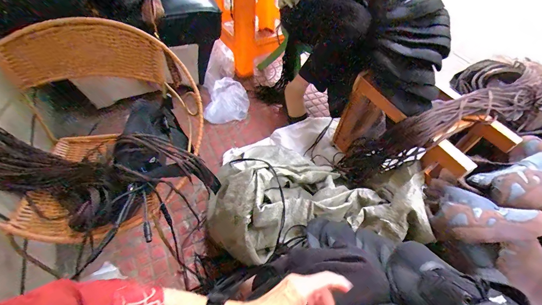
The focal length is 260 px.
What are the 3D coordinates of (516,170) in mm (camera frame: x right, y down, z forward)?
(562, 42, 605)

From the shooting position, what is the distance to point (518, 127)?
783 millimetres

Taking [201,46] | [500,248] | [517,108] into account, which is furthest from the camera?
[201,46]

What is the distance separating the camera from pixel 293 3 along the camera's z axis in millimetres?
837

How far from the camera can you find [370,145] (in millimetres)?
797

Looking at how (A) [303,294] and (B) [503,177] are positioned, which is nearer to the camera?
(A) [303,294]

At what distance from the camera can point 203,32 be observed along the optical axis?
1.028 meters

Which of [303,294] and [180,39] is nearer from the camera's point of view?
[303,294]

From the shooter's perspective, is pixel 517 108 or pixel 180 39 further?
pixel 180 39

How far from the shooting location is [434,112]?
655 mm

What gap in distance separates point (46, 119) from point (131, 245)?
16.93 inches

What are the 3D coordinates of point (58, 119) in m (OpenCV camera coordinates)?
(-0.612, -0.094, 0.761)

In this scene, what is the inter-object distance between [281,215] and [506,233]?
1.519 feet

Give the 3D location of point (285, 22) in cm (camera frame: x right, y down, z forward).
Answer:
(5.0, -46.1, 93.8)

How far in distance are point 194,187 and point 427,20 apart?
0.805 m

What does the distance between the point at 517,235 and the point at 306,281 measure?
0.493m

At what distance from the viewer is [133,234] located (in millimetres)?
752

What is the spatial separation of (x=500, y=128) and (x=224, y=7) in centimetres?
118.3

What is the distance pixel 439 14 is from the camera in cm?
65.2

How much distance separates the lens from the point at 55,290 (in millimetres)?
267

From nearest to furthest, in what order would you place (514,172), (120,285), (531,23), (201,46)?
(120,285) → (514,172) → (201,46) → (531,23)

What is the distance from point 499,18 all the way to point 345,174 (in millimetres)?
1856

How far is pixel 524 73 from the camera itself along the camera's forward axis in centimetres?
78.2
